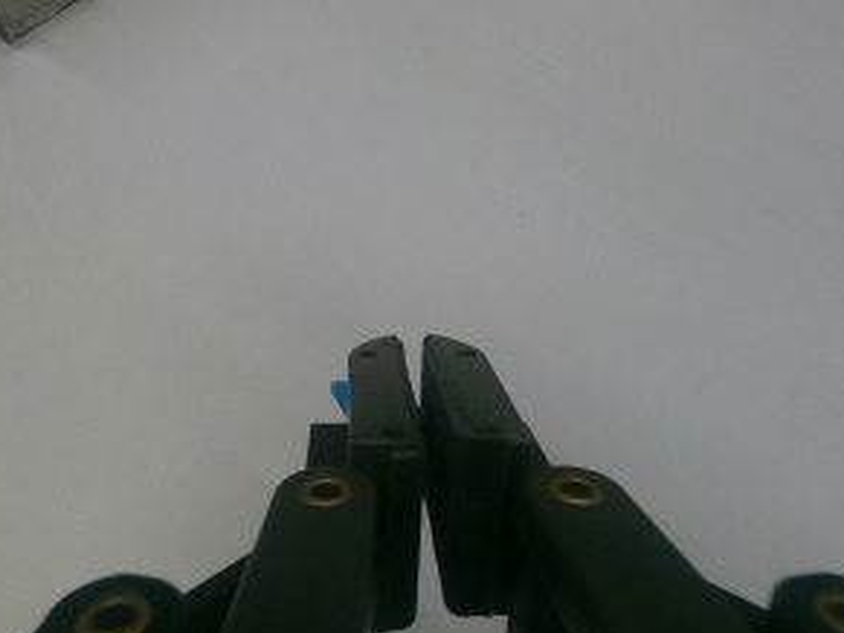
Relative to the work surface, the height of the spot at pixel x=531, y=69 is 0 mm.
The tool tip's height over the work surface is 46 mm.
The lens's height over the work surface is 145 mm.
